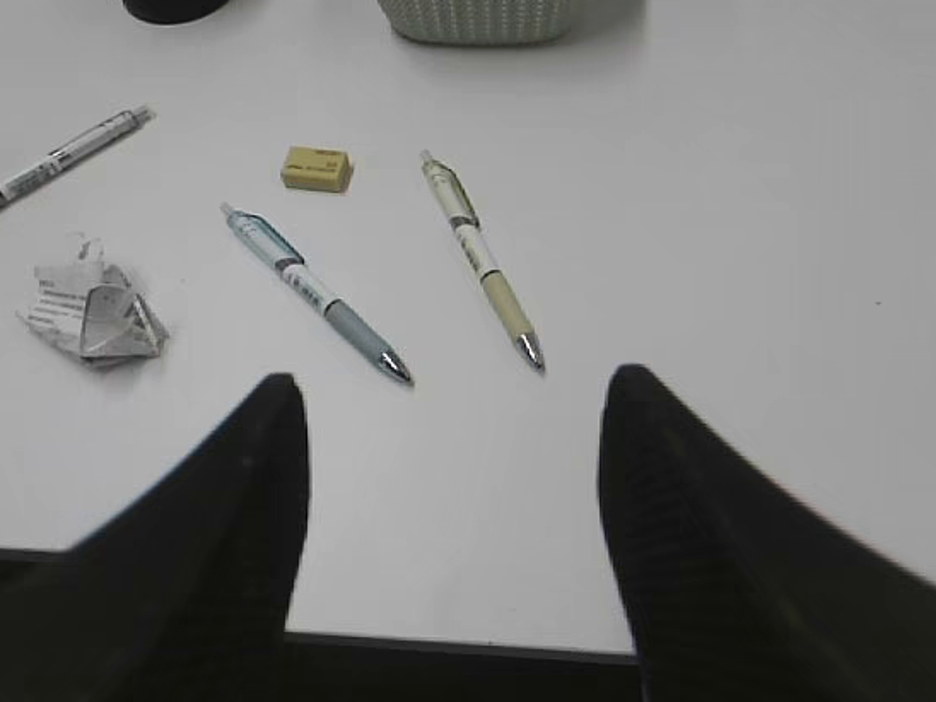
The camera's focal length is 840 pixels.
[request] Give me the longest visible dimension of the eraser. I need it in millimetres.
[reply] ~37 mm
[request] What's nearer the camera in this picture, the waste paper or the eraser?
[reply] the waste paper
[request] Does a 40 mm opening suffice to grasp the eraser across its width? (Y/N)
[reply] Y
